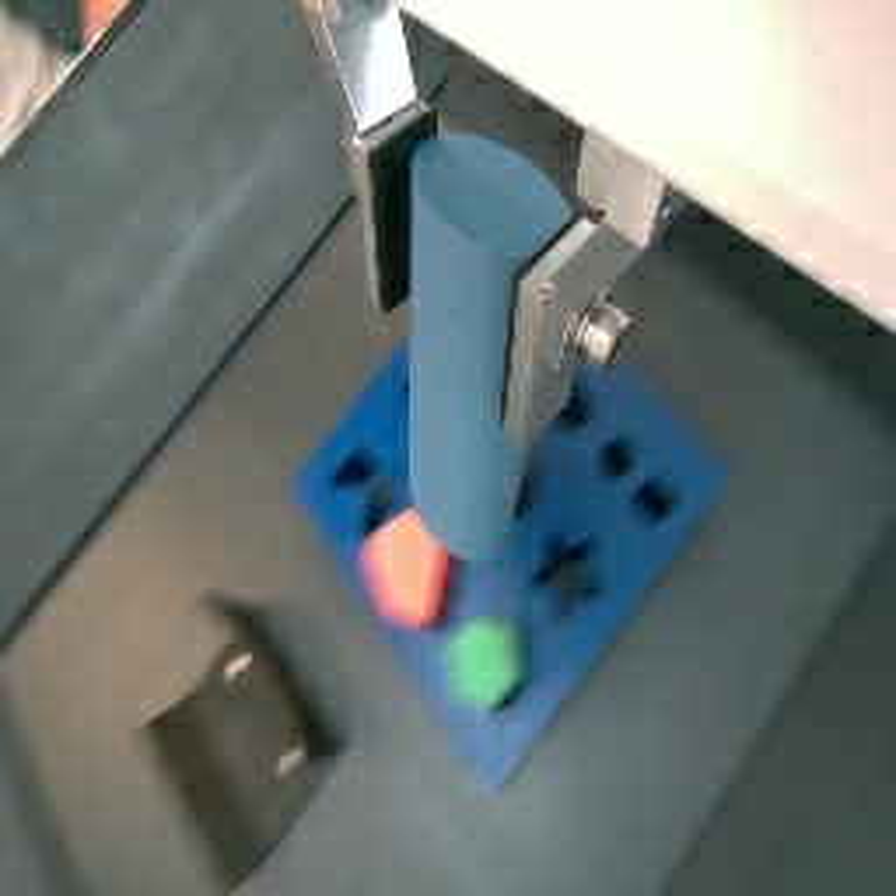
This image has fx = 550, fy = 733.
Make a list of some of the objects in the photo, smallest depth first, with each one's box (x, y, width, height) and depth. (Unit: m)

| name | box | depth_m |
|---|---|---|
| green hexagonal block | [448, 616, 77, 94] | 0.325 |
| red block | [360, 508, 92, 122] | 0.349 |
| blue shape sorting board | [294, 346, 430, 448] | 0.384 |

